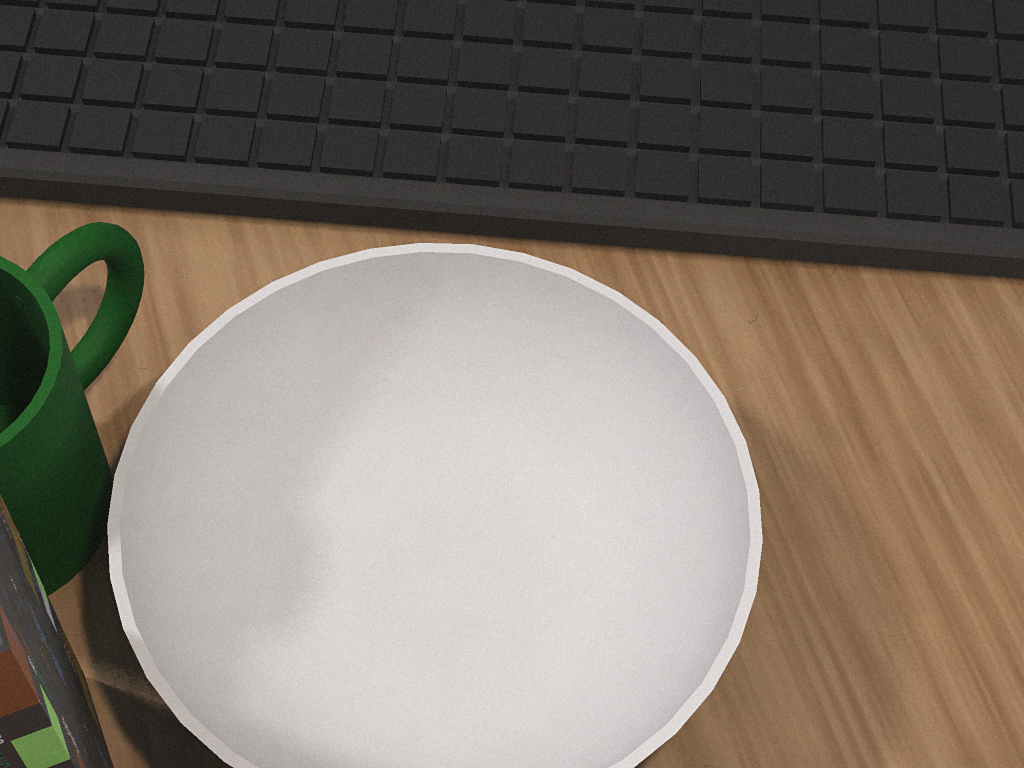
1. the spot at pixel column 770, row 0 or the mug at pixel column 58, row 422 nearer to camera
the mug at pixel column 58, row 422
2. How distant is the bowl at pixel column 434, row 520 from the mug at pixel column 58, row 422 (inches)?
4.3 inches
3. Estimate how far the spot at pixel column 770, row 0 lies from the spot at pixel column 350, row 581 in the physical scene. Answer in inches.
9.4 inches
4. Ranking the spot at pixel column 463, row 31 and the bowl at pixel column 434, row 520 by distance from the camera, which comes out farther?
the spot at pixel column 463, row 31
